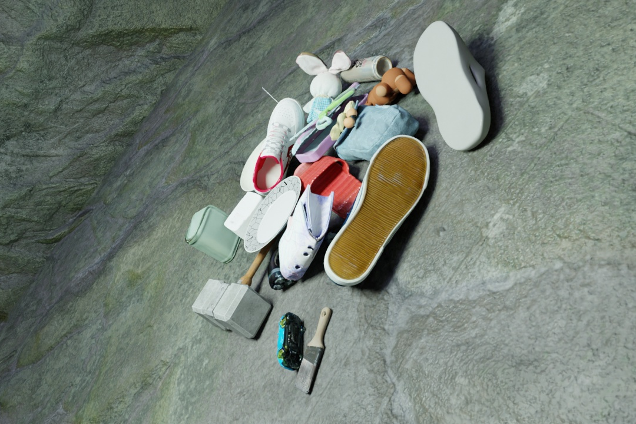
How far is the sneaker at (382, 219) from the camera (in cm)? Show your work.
Opposite edges: (416, 138), (342, 285)
Real size across the line of sight ≈ 28.7 cm
Apparent size = sqrt((416 - 342)^2 + (285 - 138)^2) = 165 px
Focal length ≈ 540 px
Distance = focal length * real size / apparent size = 540 * 28.7 / 165 = 93.9 cm
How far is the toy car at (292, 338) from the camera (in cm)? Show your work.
Opposite edges: (293, 313), (288, 369)
Real size across the line of sight ≈ 10.0 cm
Apparent size = sqrt((293 - 288)^2 + (369 - 313)^2) = 56 px
Distance = focal length * real size / apparent size = 540 * 10.0 / 56 = 96.4 cm
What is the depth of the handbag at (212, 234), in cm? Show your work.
Opposite edges: (191, 219), (238, 245)
Real size across the line of sight ≈ 13.5 cm
Apparent size = sqrt((238 - 191)^2 + (245 - 219)^2) = 54 px
Distance = focal length * real size / apparent size = 540 * 13.5 / 54 = 135.0 cm
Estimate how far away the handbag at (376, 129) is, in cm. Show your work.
Opposite edges: (336, 153), (409, 112)
Real size across the line of sight ≈ 16.2 cm
Apparent size = sqrt((409 - 336)^2 + (153 - 112)^2) = 84 px
Distance = focal length * real size / apparent size = 540 * 16.2 / 84 = 104.1 cm
